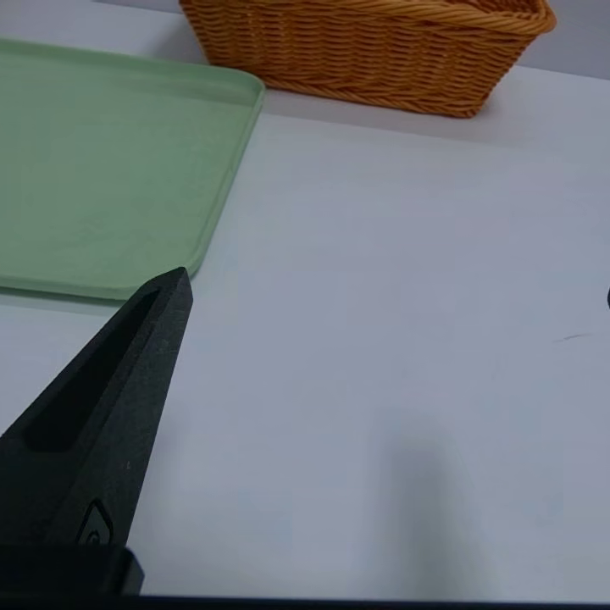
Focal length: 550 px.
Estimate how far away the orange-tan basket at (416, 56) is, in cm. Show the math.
True size ≈ 24.1 cm
Edge pixels: (207, 58), (518, 58)
Apparent size = 518 − 207 = 311 px
Distance = focal length × true size / apparent size = 550 × 24.1 / 311 = 42.6 cm
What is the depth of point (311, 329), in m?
0.258
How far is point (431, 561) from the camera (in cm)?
18.5
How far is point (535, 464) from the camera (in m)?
0.219
